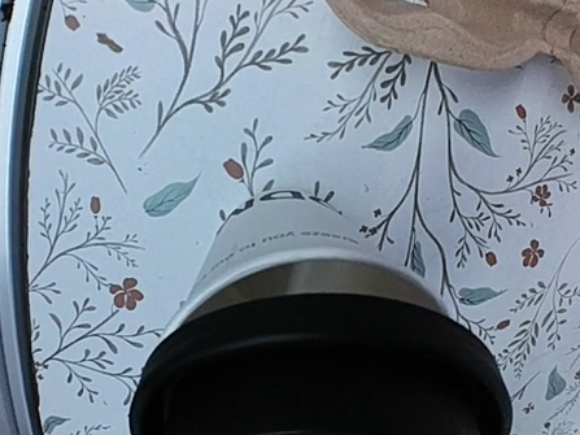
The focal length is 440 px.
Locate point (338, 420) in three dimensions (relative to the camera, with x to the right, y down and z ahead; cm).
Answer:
(0.7, 3.1, 6.4)

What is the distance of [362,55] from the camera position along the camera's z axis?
191 mm

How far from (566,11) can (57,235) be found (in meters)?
0.258

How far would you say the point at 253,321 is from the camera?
74 mm

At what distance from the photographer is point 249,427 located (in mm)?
65

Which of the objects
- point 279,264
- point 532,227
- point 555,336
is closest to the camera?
point 279,264

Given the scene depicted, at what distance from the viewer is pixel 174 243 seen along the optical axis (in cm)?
21.1

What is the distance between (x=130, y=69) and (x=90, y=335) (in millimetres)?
142

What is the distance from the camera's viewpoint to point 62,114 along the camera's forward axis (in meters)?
0.186

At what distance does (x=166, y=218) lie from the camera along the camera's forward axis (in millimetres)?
207

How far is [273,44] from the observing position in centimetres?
18.6

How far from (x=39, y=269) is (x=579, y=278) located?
0.321 meters

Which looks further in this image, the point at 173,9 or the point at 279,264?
the point at 173,9

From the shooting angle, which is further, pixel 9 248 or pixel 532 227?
pixel 532 227

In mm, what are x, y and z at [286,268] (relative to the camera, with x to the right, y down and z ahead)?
(-1, 11, 98)

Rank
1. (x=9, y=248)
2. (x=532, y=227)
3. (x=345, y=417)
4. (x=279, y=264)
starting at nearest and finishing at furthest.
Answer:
1. (x=345, y=417)
2. (x=279, y=264)
3. (x=9, y=248)
4. (x=532, y=227)

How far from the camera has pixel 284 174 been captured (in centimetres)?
20.5

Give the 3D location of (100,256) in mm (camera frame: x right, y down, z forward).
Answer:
(-96, 18, 209)

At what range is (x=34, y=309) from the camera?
8.45 inches

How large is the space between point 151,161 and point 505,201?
0.597ft

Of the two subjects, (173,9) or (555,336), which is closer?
(173,9)

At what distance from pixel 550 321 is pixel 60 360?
1.009 ft

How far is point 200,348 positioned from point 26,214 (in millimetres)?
175
